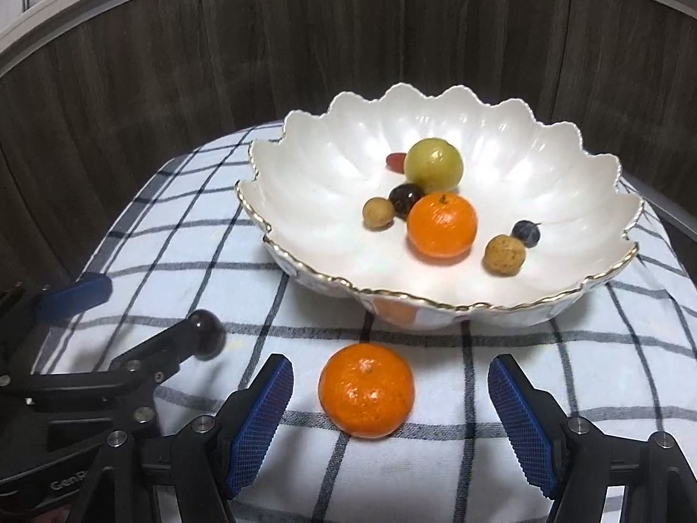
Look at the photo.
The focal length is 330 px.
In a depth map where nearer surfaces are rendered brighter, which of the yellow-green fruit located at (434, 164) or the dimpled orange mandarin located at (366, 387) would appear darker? the yellow-green fruit
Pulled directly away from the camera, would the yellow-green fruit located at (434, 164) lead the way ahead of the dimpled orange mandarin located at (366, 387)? yes
